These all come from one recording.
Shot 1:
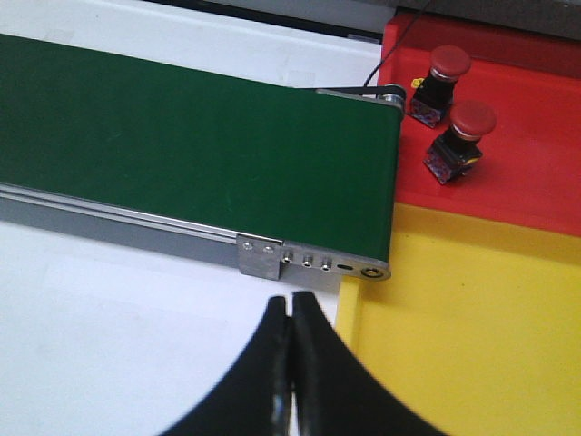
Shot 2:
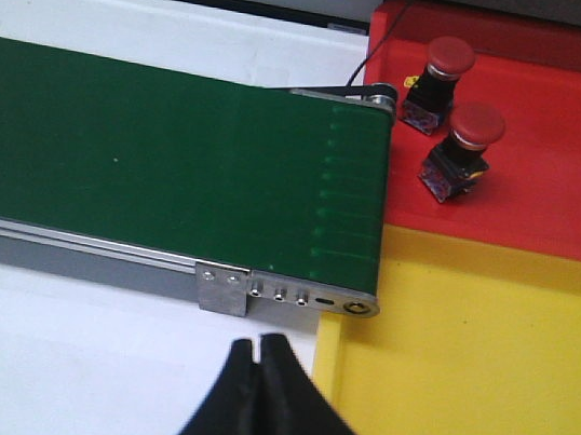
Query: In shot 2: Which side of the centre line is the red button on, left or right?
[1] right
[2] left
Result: [1] right
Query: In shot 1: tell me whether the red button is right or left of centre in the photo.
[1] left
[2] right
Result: [2] right
